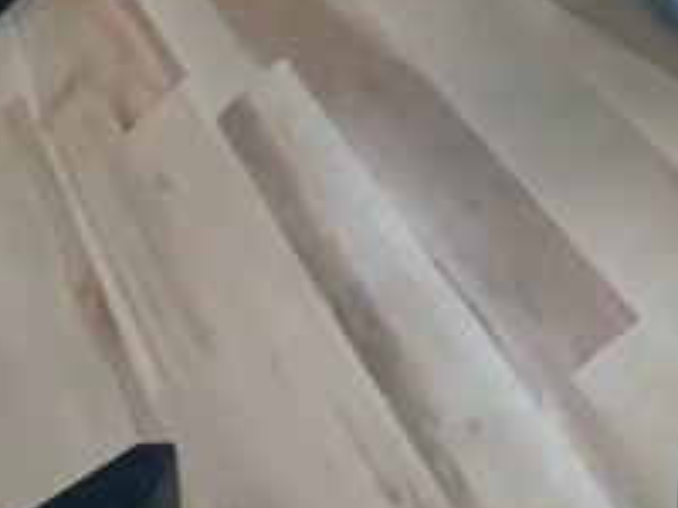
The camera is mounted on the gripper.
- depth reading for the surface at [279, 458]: 42cm
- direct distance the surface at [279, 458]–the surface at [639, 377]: 14cm
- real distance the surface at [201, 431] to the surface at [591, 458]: 17cm
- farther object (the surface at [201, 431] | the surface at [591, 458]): the surface at [201, 431]
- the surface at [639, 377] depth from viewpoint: 35cm
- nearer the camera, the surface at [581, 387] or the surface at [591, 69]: the surface at [581, 387]
